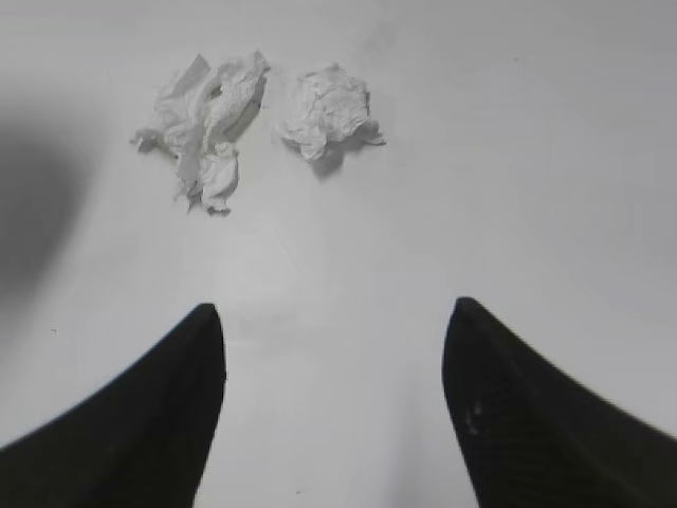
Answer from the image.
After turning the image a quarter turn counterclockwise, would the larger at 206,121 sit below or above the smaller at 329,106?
below
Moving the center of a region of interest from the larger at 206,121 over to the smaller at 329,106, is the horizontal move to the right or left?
right
